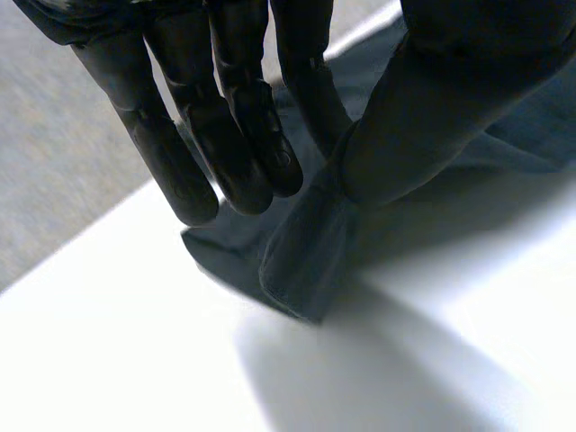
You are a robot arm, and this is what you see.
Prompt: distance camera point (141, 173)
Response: 66.4 cm from the camera.

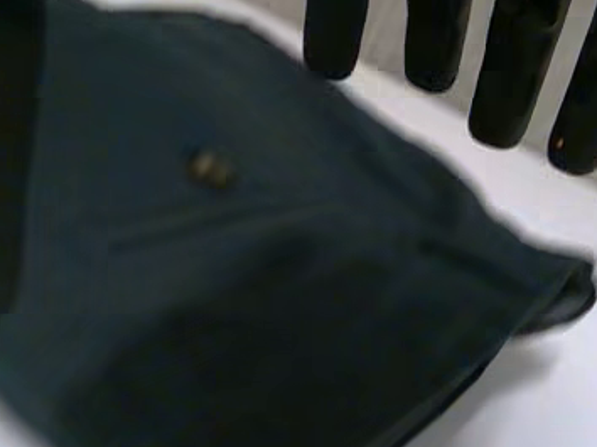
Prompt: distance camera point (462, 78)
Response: 62.5 cm from the camera.

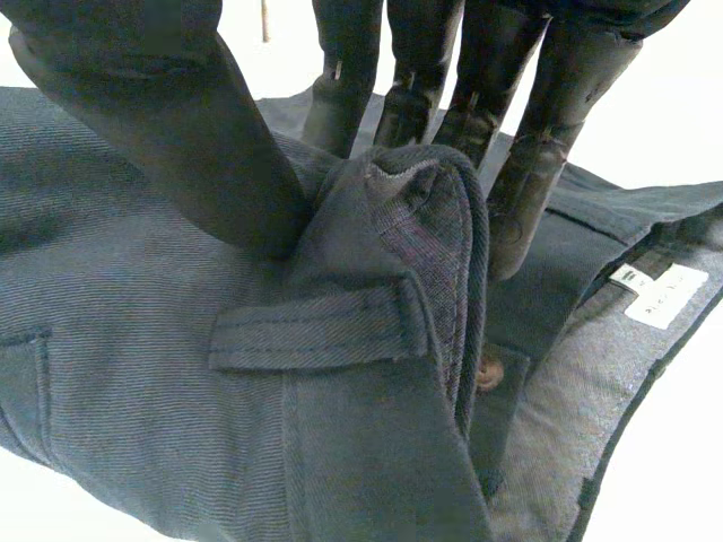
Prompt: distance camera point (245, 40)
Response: 89.9 cm from the camera.

